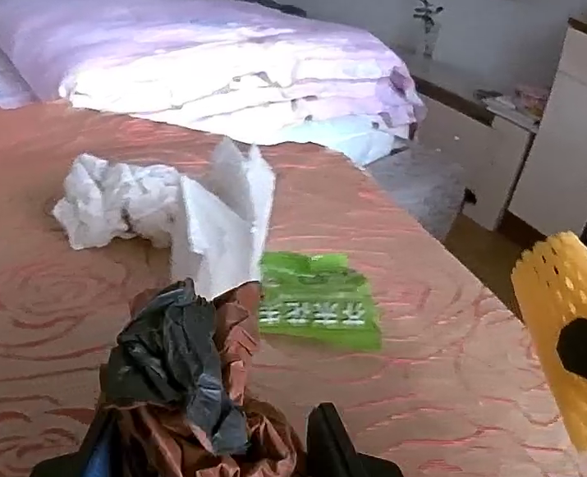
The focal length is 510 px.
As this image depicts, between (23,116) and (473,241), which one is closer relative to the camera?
(23,116)

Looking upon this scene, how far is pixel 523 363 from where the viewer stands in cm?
24.9

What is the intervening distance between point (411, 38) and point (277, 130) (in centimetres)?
153.5

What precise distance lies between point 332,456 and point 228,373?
26 millimetres

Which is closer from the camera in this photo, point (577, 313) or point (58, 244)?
point (577, 313)

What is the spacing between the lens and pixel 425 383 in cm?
22.4

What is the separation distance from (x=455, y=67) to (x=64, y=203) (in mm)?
2089

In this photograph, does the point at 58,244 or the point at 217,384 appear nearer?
the point at 217,384

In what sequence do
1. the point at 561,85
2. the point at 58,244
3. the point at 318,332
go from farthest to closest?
the point at 561,85, the point at 58,244, the point at 318,332

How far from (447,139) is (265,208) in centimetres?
167.4

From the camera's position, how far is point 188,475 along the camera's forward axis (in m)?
0.08

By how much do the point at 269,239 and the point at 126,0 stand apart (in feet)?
3.60

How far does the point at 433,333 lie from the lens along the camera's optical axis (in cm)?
25.5

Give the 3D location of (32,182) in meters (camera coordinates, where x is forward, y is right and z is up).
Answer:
(0.302, -0.170, 0.041)

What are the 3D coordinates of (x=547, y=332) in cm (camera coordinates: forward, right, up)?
(16.5, 9.3, -3.1)

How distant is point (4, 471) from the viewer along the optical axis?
0.456ft

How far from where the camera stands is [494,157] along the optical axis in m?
1.62

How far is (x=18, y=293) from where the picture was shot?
21.3cm

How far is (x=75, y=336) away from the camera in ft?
0.66

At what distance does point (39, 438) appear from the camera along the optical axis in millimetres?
154

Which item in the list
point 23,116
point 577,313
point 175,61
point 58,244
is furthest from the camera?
point 175,61

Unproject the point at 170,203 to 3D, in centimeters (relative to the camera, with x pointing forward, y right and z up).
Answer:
(24.3, -6.0, 1.8)

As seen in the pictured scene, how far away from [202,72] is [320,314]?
2.179 feet
